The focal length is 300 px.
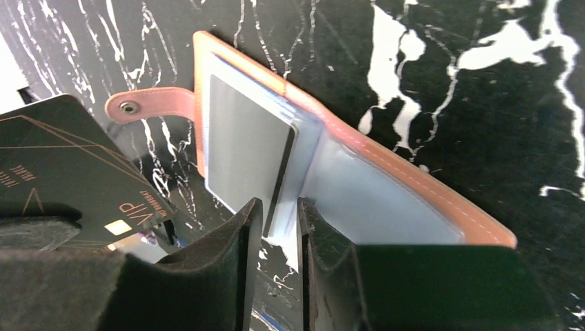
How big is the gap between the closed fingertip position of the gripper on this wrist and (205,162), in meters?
0.064

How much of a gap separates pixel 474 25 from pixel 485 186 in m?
0.050

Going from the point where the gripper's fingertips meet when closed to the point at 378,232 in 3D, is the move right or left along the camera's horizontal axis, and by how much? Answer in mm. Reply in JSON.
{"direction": "right", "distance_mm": 44}

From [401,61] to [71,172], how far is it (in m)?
0.129

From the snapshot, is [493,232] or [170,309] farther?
[493,232]

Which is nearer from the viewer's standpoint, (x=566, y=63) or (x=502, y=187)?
(x=566, y=63)

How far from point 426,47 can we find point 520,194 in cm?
5.3

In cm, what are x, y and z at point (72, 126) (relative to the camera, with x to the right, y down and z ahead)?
(-7.8, -1.5, 10.4)

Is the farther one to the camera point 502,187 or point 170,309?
point 502,187

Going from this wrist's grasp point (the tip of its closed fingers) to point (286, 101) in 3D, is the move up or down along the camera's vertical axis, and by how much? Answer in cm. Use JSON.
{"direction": "up", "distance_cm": 4.6}

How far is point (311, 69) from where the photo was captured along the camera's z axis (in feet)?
0.390

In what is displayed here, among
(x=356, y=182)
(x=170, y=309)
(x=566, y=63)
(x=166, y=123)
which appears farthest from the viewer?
(x=166, y=123)

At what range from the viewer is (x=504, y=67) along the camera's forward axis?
3.12 inches

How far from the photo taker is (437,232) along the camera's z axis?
10.8 centimetres

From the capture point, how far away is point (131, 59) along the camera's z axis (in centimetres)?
21.1

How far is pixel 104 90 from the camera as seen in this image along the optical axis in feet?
0.896

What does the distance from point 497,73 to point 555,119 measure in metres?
0.019

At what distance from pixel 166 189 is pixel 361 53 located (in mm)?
245

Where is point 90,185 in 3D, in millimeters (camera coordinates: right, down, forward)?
(-85, 7, 125)

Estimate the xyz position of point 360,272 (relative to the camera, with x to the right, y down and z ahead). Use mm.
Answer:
(9, 14, 40)

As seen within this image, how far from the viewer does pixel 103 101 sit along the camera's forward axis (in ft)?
0.945

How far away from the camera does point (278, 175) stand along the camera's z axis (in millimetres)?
144

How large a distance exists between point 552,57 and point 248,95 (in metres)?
0.103

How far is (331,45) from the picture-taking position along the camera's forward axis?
0.355ft

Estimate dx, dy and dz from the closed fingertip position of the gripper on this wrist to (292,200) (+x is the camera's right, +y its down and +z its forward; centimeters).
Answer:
(0.7, -0.2, 0.2)

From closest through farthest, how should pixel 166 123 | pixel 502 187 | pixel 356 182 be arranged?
pixel 502 187, pixel 356 182, pixel 166 123

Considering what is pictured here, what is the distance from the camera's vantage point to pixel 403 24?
0.090 metres
